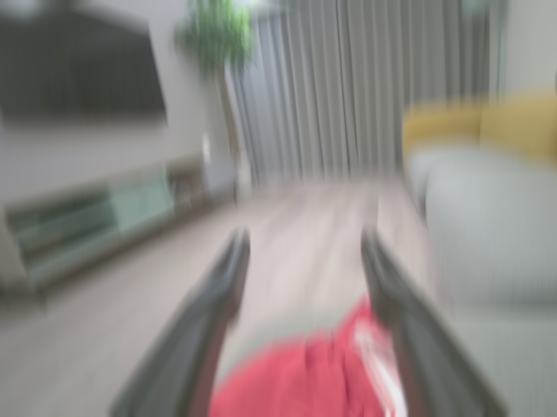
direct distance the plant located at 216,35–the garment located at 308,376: 10.2 ft.
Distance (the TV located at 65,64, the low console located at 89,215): 3.0 ft.
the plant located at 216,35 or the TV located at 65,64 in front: The TV.
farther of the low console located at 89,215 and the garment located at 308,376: The low console.
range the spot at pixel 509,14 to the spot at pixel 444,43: 2.2 ft.
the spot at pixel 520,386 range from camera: 0.8 ft.
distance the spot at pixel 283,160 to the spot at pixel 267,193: 3.0 ft.
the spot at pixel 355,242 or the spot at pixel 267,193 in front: The spot at pixel 355,242.
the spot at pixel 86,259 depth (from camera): 6.5 ft.
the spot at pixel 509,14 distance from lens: 7.5 ft.
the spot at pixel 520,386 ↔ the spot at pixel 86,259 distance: 7.6 ft.
